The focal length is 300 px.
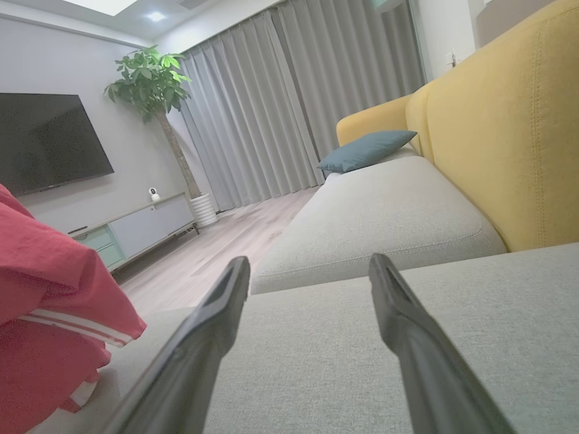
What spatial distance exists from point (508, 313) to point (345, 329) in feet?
0.52

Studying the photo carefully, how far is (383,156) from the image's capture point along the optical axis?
168.1 cm

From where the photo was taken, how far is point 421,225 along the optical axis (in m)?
0.61

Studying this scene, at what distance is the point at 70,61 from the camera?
287.0cm

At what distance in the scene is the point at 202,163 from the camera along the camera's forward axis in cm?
432.7

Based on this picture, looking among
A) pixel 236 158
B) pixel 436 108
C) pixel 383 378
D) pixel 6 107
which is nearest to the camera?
pixel 383 378

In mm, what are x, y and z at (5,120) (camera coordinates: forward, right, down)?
(2172, -2004, -685)

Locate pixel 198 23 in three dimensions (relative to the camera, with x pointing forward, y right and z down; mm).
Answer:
(3718, -1072, -2289)

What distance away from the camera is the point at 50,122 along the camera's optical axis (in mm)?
2483

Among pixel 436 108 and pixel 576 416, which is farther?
pixel 436 108

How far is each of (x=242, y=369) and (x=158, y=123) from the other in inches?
155.59

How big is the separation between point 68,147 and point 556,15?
3.09 meters

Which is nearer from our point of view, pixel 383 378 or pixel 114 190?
pixel 383 378

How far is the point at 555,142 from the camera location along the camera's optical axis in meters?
0.41

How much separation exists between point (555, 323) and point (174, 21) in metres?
4.47

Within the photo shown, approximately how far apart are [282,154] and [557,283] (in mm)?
3779

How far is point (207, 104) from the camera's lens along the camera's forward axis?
405.5cm

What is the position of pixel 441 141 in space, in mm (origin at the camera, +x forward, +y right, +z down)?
(1107, 572, -285)

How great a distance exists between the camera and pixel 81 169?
2.60 metres

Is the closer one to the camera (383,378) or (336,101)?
(383,378)

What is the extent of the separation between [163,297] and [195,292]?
254 mm

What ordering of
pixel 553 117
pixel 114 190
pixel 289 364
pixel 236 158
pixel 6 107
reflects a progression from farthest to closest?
pixel 236 158, pixel 114 190, pixel 6 107, pixel 553 117, pixel 289 364

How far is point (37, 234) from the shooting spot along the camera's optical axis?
0.883 ft
